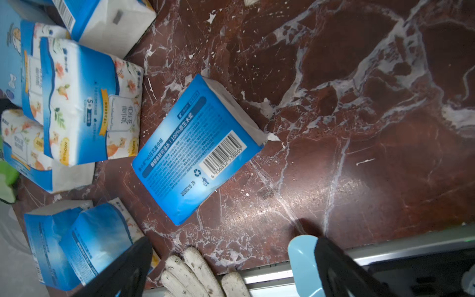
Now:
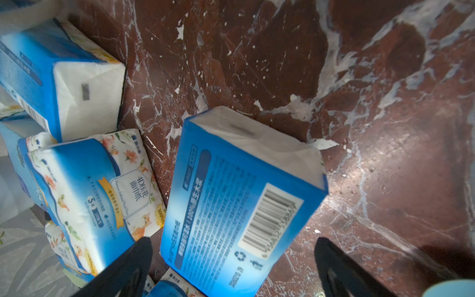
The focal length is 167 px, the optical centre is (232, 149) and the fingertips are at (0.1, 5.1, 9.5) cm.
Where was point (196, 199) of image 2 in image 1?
[183, 126]
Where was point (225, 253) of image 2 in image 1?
[187, 169]
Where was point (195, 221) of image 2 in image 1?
[176, 142]
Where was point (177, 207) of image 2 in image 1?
[166, 129]
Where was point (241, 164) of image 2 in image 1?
[221, 114]
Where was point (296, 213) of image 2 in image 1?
[240, 153]
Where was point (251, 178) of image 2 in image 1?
[224, 124]
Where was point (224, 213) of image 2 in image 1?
[198, 141]
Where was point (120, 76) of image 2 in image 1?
[148, 21]
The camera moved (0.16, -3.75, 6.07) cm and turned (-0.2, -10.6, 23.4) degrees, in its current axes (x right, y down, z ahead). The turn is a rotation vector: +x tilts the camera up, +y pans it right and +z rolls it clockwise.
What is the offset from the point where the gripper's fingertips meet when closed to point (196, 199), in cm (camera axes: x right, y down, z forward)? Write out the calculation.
Same point in image 1: (183, 126)
Lens distortion: small, but non-square pixels can throw off triangulation
Depth by eye ≈ 11.1 cm
Right of the camera ≈ -2.4 cm
Down from the camera ≈ 3.1 cm
From the fingertips = (right, down, depth) − fingertips = (-2.4, 3.1, 11.1) − (0.1, 5.1, 9.5) = (-2.5, -2.0, 1.6) cm
Between the fingers? no
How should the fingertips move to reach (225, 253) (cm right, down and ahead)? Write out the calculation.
Same point in image 1: (187, 169)
Lens distortion: small
Without the rotation = (187, 169) rotated by (0.2, 10.6, -23.4) degrees = (229, 178)
Shift in y = 178 − 253 = -75 px
Pixels from centre = 178 − 149 = 29 px
Depth = (focal length × move down − pixels from centre × move ahead) / shift = (167 × (-3.75) − 29 × 6.07) / (-75) = (-626.25 − 176.03) / (-75) = -802.28 / (-75) = 10.7 cm
Right of the camera ≈ -0.5 cm
Down from the camera ≈ 6.2 cm
From the fingertips = (right, down, depth) − fingertips = (-0.5, 6.2, 10.7) − (0.1, 5.1, 9.5) = (-0.6, 1.1, 1.2) cm
Between the fingers? maybe
